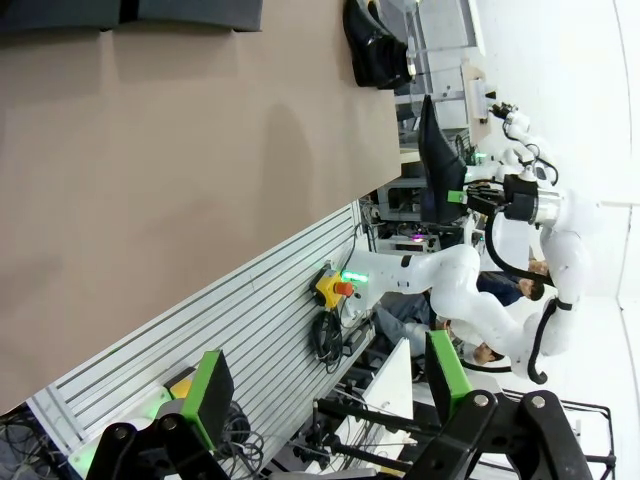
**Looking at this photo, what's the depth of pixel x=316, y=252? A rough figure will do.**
Its depth is about 40 inches.

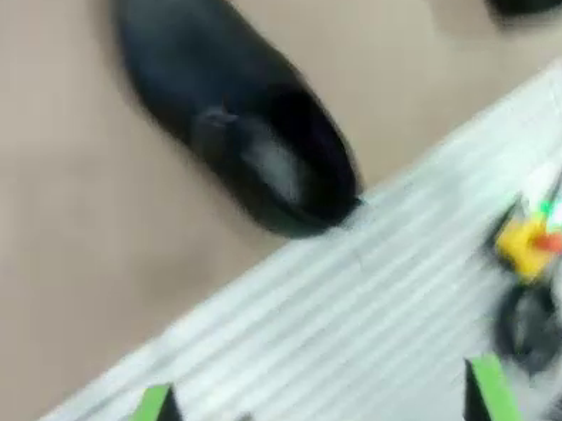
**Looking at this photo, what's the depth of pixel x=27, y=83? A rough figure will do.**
Its depth is about 14 inches.

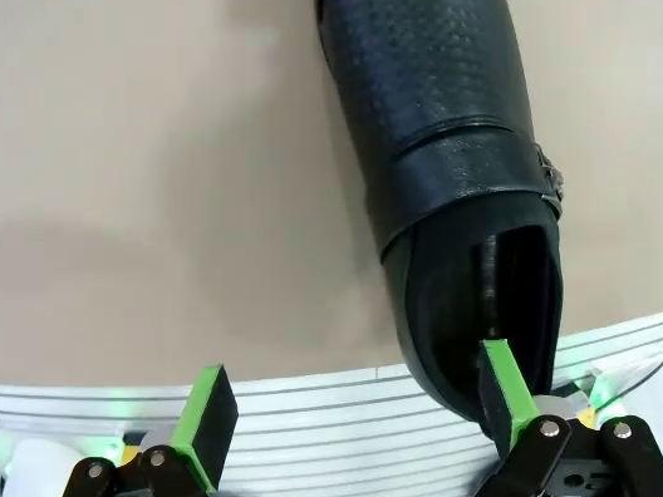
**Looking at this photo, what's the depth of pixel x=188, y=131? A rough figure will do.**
Its depth is about 8 inches.

